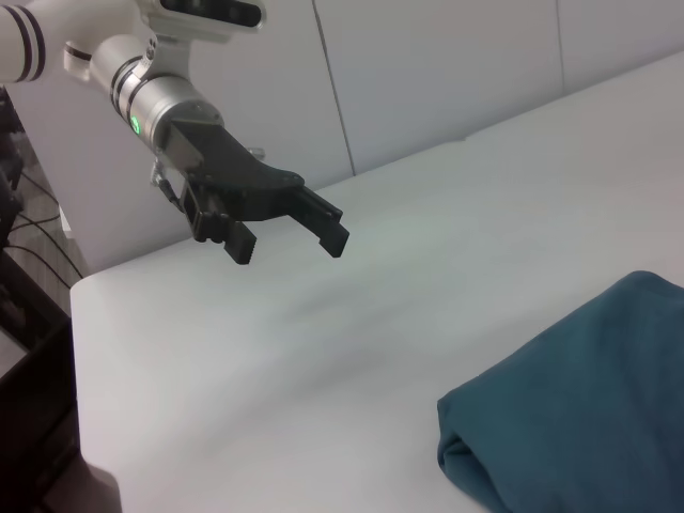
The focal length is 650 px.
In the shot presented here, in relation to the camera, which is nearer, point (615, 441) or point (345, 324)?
point (615, 441)

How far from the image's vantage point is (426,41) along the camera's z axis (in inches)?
35.21

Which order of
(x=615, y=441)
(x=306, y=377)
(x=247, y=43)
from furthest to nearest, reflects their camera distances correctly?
(x=247, y=43)
(x=306, y=377)
(x=615, y=441)

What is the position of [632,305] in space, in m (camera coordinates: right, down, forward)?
(0.209, 0.035, 0.483)

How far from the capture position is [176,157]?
45.4 centimetres

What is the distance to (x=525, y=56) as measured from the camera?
96.6 cm

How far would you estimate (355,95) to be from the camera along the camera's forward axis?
88.6 cm

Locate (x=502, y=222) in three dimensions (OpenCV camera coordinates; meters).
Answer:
(0.163, -0.038, 0.688)

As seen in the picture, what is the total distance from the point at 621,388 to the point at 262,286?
39.4 centimetres

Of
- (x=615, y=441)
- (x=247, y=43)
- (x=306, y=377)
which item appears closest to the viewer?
(x=615, y=441)

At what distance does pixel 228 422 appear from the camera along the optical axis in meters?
0.50

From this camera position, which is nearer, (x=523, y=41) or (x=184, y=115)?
(x=184, y=115)

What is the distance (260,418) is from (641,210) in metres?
0.41

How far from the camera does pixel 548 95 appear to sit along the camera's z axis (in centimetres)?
101.1

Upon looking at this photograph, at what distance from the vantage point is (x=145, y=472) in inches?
18.42

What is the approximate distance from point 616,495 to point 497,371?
0.410 feet

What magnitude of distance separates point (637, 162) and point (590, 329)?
1.144 feet

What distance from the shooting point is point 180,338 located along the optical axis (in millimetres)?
641

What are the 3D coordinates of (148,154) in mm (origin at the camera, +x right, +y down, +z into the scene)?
(-255, -132, 827)

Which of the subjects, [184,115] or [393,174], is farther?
[393,174]

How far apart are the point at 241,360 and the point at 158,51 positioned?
264 mm

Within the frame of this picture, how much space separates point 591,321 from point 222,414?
28.8cm

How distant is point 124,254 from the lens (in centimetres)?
86.9
